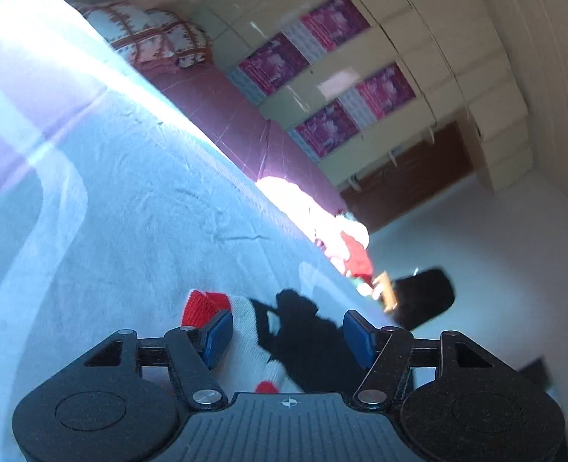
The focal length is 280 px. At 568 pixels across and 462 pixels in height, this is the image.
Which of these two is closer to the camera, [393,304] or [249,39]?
[249,39]

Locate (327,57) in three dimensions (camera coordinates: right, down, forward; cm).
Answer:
(34.5, -143.5, 199.0)

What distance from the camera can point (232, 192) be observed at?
0.261 meters

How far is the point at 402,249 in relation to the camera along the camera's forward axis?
3362 millimetres

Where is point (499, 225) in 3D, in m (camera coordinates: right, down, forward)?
(2.433, -0.110, 2.511)

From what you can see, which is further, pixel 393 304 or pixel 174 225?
pixel 393 304

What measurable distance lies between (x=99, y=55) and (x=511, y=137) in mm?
3501

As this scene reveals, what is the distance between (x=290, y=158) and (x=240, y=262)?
1380mm

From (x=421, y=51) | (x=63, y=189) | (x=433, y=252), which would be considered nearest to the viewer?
(x=63, y=189)

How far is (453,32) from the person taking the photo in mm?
1683

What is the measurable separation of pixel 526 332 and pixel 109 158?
2952mm

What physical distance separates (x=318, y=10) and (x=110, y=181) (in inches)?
93.12

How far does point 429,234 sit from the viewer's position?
3179 millimetres

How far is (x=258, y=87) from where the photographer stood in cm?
215.4

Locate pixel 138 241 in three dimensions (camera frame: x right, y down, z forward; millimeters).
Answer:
(-81, 5, 143)

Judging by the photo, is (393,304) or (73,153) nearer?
(73,153)

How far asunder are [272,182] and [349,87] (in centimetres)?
157.9

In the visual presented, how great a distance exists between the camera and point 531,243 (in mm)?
2102

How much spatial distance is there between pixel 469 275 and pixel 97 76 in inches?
126.18

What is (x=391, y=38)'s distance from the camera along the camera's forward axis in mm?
1828

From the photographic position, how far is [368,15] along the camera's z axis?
1.716 meters

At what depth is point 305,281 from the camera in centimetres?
28.3

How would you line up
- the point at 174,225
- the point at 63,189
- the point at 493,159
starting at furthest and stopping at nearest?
1. the point at 493,159
2. the point at 174,225
3. the point at 63,189
